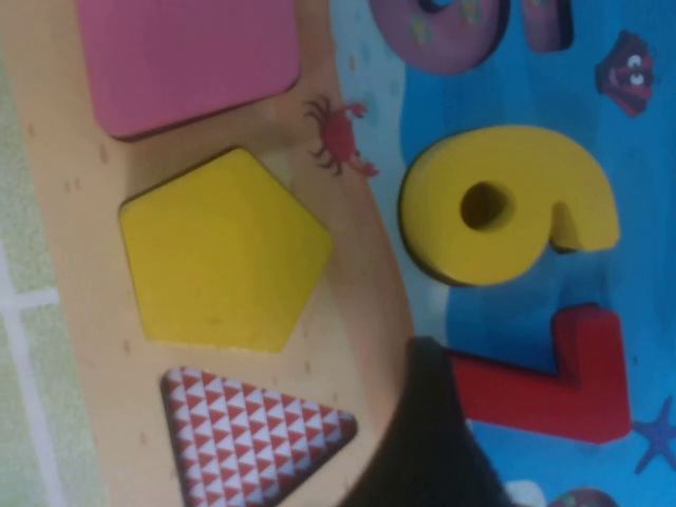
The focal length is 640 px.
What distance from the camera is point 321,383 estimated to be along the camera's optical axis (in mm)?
126

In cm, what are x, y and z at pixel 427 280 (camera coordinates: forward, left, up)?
(12.9, -2.0, -0.4)

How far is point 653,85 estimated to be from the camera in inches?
5.36

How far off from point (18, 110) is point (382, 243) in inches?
2.74

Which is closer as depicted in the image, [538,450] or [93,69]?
[93,69]

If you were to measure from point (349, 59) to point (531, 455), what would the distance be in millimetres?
91

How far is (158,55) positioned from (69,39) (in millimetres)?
17

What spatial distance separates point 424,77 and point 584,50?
0.035m

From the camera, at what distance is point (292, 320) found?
11.7 cm

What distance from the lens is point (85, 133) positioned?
11.3 centimetres

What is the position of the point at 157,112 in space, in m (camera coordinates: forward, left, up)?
(0.110, 0.029, 0.025)

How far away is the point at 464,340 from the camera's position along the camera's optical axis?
0.435 feet

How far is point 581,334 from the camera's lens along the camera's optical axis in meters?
0.132

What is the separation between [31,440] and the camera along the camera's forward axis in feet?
0.376

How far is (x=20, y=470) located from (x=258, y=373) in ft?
0.147

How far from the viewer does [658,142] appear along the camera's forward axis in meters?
0.138

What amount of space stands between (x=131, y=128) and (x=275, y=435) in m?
0.063

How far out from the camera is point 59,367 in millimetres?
115

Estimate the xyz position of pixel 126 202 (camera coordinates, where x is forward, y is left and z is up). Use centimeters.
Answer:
(11.5, 3.6, 1.1)
